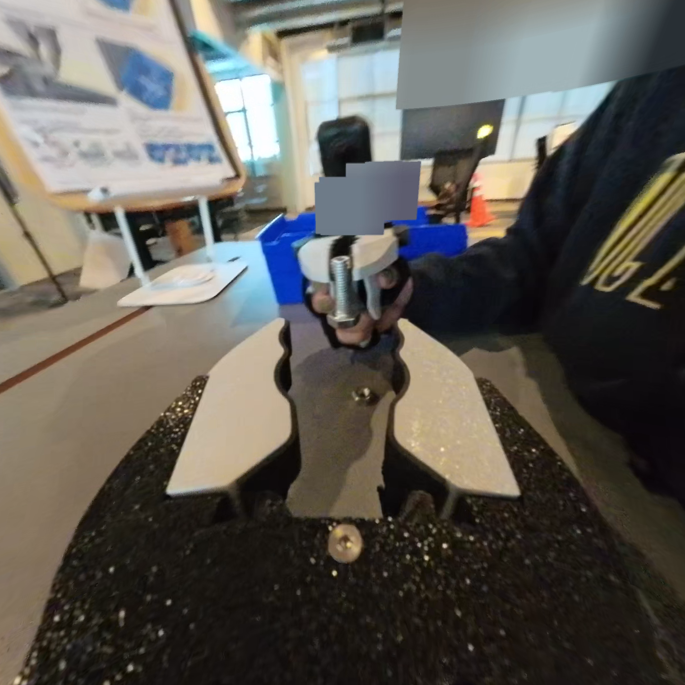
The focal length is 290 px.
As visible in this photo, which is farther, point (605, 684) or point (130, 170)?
point (130, 170)

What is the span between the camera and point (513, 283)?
0.324 m

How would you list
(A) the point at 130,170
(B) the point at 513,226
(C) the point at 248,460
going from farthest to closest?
(A) the point at 130,170, (B) the point at 513,226, (C) the point at 248,460

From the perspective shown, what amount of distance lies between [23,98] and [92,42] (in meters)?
0.136

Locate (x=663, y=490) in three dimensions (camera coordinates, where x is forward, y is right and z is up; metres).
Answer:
(0.169, 0.187, -0.086)

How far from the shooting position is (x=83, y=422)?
0.250 m

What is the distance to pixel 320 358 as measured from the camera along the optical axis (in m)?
0.316

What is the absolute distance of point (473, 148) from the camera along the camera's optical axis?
10.851ft

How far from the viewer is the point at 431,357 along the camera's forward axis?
4.00 inches

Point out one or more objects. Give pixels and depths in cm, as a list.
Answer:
- bolt [341,292]: 15.5 cm
- tilted poster board [109,101]: 41.9 cm
- grey table [90,426]: 24.6 cm
- dark sleeve [482,288]: 32.3 cm
- loose hex nut [364,395]: 25.8 cm

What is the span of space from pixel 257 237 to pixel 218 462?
0.379 meters

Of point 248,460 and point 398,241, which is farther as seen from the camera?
point 398,241

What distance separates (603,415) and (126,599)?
27.3cm

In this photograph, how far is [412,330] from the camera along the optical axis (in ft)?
0.381

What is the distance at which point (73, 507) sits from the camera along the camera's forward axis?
185mm

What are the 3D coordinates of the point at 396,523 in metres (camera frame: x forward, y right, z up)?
(0.053, 0.010, -0.033)

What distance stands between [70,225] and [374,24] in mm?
5279

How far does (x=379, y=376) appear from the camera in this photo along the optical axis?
11.14 inches
